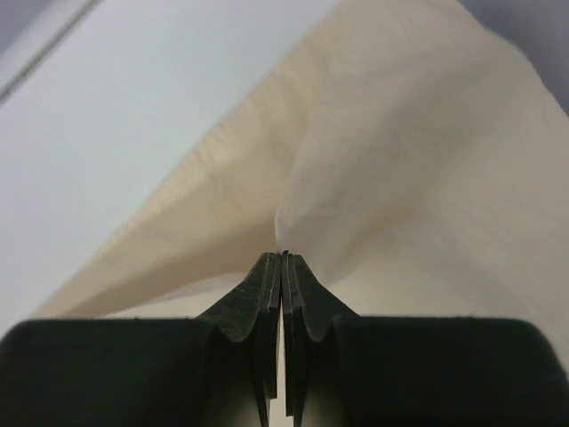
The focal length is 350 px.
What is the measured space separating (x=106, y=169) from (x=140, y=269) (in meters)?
0.09

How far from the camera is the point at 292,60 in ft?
0.83

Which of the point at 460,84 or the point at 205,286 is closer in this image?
the point at 460,84

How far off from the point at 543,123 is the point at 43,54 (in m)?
0.38

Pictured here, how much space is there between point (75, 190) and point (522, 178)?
34.0cm

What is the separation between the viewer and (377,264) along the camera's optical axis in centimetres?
26.4

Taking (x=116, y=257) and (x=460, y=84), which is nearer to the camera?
(x=460, y=84)

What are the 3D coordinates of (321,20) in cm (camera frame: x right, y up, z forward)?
(2.8, 13.8, 25.1)

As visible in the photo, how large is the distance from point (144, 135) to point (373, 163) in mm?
177

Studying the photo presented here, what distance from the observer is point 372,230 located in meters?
0.26

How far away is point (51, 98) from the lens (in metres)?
0.28

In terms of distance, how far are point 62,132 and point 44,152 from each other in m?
0.02

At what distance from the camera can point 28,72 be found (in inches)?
11.06

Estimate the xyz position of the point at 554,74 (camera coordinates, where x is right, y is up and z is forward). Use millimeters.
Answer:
(184, 94, 235)

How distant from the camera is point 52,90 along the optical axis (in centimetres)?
27.9

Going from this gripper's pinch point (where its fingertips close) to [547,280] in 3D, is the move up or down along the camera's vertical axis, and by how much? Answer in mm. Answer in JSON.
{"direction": "down", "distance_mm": 30}

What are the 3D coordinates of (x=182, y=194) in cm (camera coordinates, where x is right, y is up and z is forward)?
(-7.8, 1.4, 27.5)

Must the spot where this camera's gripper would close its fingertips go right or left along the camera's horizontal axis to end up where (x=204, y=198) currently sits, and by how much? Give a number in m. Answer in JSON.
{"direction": "left", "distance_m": 0.058}

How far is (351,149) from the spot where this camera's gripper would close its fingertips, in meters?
0.12

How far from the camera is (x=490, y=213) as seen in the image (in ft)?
0.81

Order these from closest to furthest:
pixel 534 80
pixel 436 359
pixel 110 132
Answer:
pixel 436 359, pixel 534 80, pixel 110 132

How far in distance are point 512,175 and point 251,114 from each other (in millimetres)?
191

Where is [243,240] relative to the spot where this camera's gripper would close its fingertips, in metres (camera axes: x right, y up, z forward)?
(-0.028, -0.003, 0.125)

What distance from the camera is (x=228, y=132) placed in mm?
266

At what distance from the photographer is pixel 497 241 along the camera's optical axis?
9.74 inches

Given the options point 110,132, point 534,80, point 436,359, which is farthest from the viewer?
point 110,132
